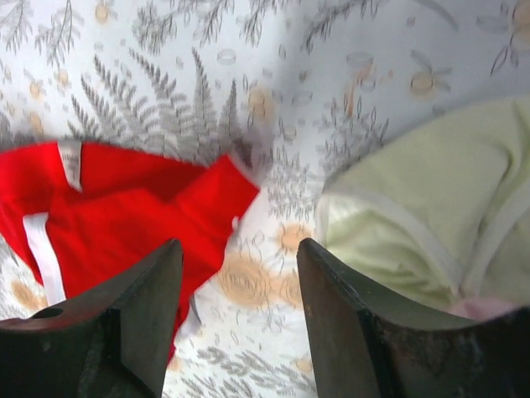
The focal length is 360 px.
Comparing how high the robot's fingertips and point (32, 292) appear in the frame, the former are higher.
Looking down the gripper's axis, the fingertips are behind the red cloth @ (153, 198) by 5.6cm.
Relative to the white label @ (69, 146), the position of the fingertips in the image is lower.
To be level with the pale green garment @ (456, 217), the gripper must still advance 1.2cm.
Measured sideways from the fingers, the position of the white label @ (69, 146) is 12.7cm to the left.
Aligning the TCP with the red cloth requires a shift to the left.
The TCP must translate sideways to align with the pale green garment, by 9.3cm to the right.
